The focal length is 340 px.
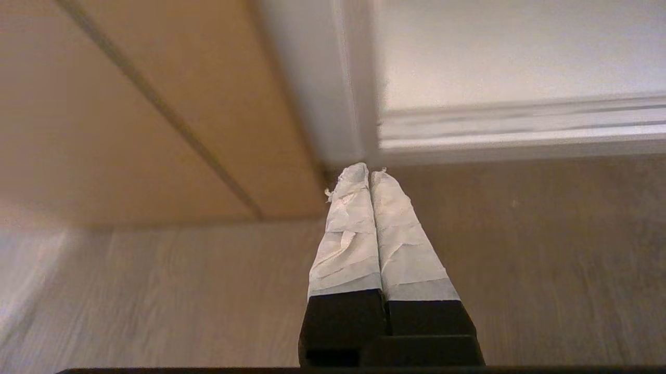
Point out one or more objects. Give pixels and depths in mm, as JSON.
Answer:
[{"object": "brown side panel", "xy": [130, 104], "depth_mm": 441}, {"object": "floor", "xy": [521, 249], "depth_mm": 699}]

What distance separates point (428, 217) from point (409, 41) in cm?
46.7

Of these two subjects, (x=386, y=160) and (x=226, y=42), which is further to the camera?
(x=386, y=160)

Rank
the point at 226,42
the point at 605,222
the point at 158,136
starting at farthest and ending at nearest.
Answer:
the point at 605,222, the point at 158,136, the point at 226,42

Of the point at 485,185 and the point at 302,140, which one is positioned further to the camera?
the point at 485,185

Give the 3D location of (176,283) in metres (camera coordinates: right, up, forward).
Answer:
(-0.370, -0.217, 0.789)

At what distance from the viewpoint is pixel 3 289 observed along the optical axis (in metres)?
0.844

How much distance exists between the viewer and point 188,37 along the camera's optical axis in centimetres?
35.0

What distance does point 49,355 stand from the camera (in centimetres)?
74.9

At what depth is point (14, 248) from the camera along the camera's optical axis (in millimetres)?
895

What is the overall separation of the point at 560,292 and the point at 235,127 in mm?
669

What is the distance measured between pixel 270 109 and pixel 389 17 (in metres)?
0.637

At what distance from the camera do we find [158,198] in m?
0.698

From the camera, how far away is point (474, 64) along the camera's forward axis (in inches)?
32.57

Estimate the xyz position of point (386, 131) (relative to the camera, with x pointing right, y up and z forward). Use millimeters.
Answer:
(122, 140, 793)

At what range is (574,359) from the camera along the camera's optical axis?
580 millimetres

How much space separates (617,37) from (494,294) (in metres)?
0.688

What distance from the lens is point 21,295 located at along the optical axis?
32.56 inches
